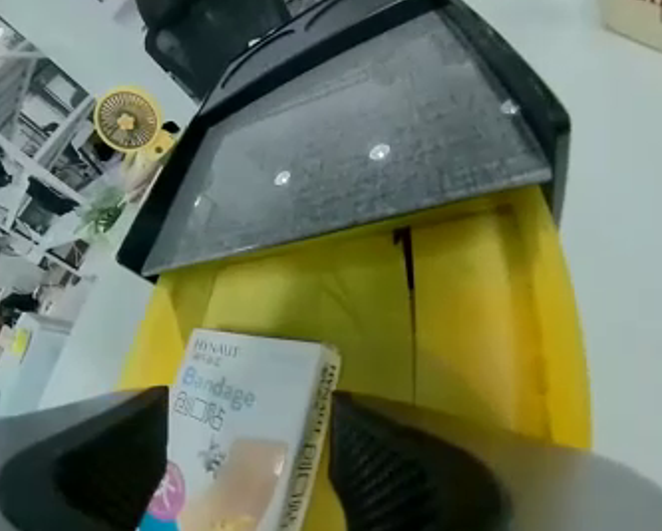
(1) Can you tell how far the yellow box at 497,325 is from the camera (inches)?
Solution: About 4.5 inches from the camera.
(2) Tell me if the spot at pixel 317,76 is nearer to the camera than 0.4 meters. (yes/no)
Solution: yes
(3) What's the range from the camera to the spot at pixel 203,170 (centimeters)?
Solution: About 18.3 centimeters from the camera.
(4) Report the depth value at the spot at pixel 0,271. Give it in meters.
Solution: 3.215 meters, roughly.
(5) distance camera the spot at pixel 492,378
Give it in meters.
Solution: The spot at pixel 492,378 sits about 0.107 meters away.
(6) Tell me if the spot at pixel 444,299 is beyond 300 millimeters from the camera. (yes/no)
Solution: no
